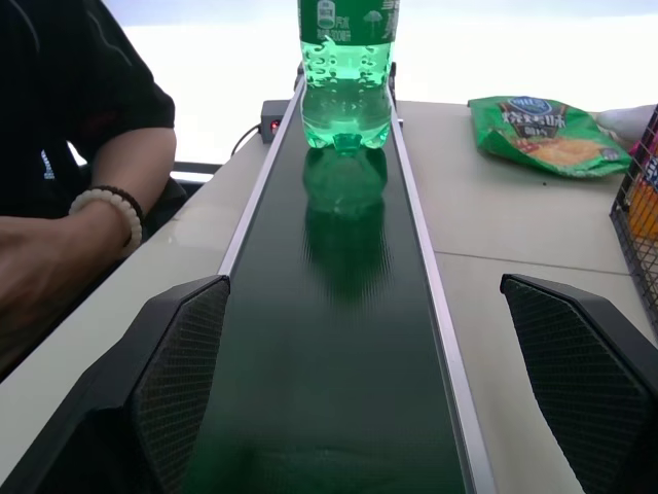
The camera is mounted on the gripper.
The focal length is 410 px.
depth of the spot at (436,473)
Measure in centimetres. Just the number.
10.7
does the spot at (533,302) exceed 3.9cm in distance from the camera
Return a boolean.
True
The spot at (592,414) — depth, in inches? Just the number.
2.7
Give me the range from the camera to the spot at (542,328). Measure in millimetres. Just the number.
85
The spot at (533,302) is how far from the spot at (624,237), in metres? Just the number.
0.290
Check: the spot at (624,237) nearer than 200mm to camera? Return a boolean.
False
